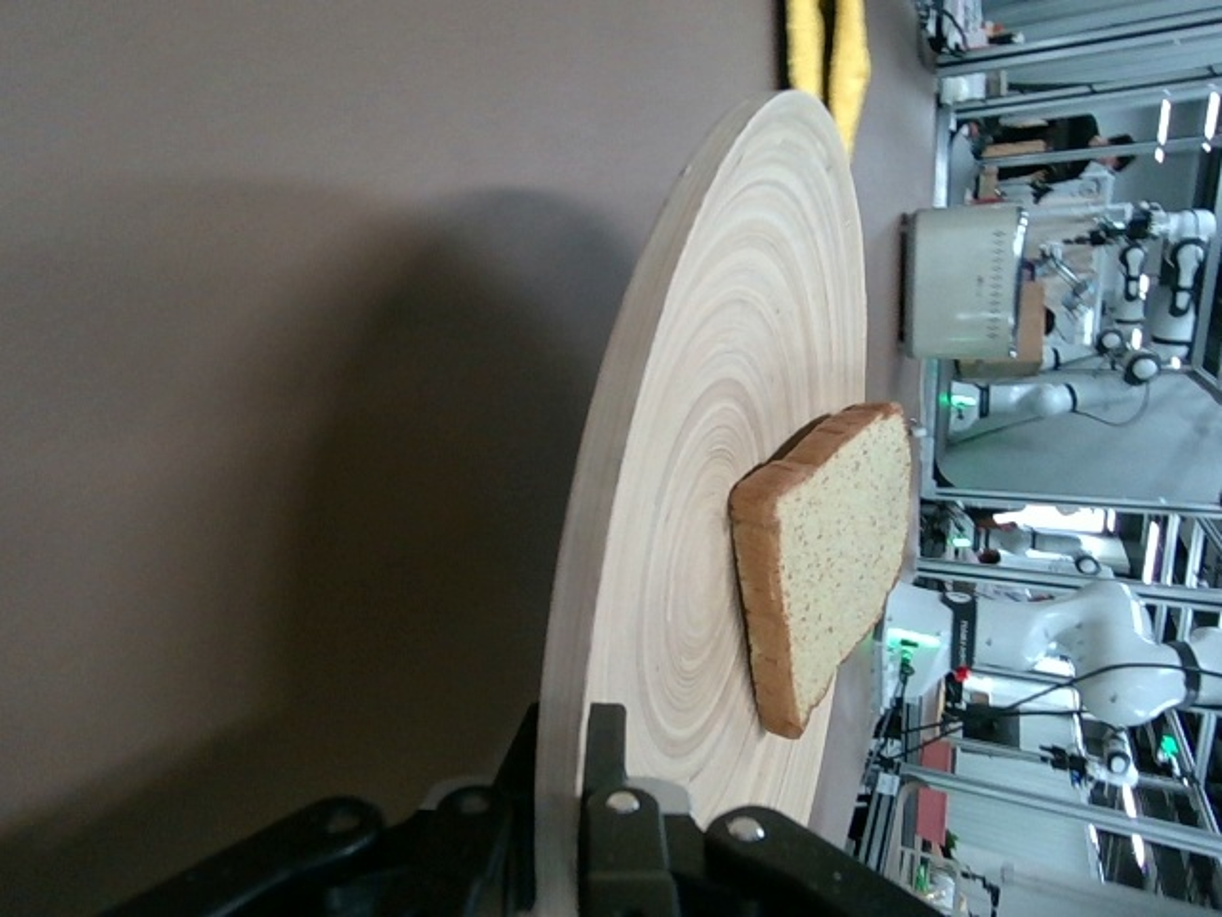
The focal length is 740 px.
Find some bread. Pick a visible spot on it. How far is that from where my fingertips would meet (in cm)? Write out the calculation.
Where the fingertips would meet: at (570, 746), depth ≈ 16.4 cm
Bread: at (816, 514), depth ≈ 29.3 cm
Forward = object depth - fingertip depth = 29.3 - 16.4 = 12.9 cm
Right of the fingertips ≈ 8.9 cm
Down from the fingertips ≈ -4.3 cm
Distance = √(forward² + right² + down²) = √(12.9² + 8.9² + (-4.3)²) = 16.3 cm
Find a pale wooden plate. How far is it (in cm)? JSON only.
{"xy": [739, 329], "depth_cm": 24.2}
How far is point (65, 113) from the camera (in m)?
0.12
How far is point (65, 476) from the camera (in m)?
0.12
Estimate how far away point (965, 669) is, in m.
1.20
